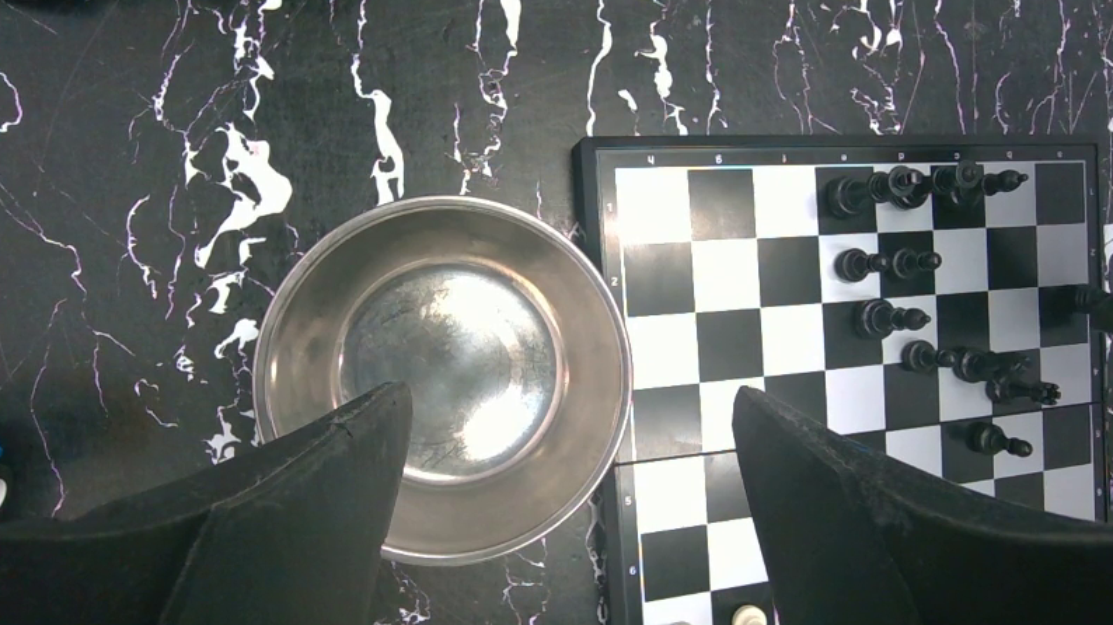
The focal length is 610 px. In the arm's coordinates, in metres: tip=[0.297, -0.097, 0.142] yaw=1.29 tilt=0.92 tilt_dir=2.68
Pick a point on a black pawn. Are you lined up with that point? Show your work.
Black pawn: at (988, 440)
Where the gripper would land if it went straight down: (511, 371)
Error right in the picture ≈ 0.235 m
Error up in the picture ≈ -0.034 m
Picture right, in the arm's axes = (cos(yaw), sin(yaw)) = (cos(1.29), sin(1.29)) = (0.277, 0.961)
Picture up, in the arm's axes = (-sin(yaw), cos(yaw)) = (-0.961, 0.277)
Move = error right * picture right + error up * picture up = 0.235 * (0.277, 0.961) + (-0.034) * (-0.961, 0.277) = (0.098, 0.216) m
Target = tip + move = (0.297, -0.097) + (0.098, 0.216) = (0.395, 0.119) m
Distance to move = sqrt(0.098^2 + 0.216^2) = 0.237 m
Lined up (within 0.02 m)? 0.237 >= 0.02, so no
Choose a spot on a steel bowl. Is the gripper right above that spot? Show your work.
Steel bowl: at (443, 299)
Where the gripper would land if it went straight down: (511, 371)
Error right in the picture ≈ -0.030 m
Error up in the picture ≈ 0.031 m
Picture right, in the arm's axes = (cos(yaw), sin(yaw)) = (cos(1.29), sin(1.29)) = (0.277, 0.961)
Picture up, in the arm's axes = (-sin(yaw), cos(yaw)) = (-0.961, 0.277)
Move = error right * picture right + error up * picture up = -0.030 * (0.277, 0.961) + 0.031 * (-0.961, 0.277) = (-0.038, -0.020) m
Target = tip + move = (0.297, -0.097) + (-0.038, -0.020) = (0.259, -0.117) m
Distance to move = sqrt((-0.038)^2 + (-0.020)^2) = 0.043 m
Lined up (within 0.02 m)? 0.043 >= 0.02, so no
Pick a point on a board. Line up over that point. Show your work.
Board: at (715, 244)
Where the gripper would land if it went straight down: (511, 371)
Error right in the picture ≈ 0.089 m
Error up in the picture ≈ 0.057 m
Picture right, in the arm's axes = (cos(yaw), sin(yaw)) = (cos(1.29), sin(1.29)) = (0.277, 0.961)
Picture up, in the arm's axes = (-sin(yaw), cos(yaw)) = (-0.961, 0.277)
Move = error right * picture right + error up * picture up = 0.089 * (0.277, 0.961) + 0.057 * (-0.961, 0.277) = (-0.030, 0.101) m
Target = tip + move = (0.297, -0.097) + (-0.030, 0.101) = (0.267, 0.004) m
Distance to move = sqrt((-0.030)^2 + 0.101^2) = 0.105 m
Lined up to begin with (within 0.02 m)? 0.105 >= 0.02, so no
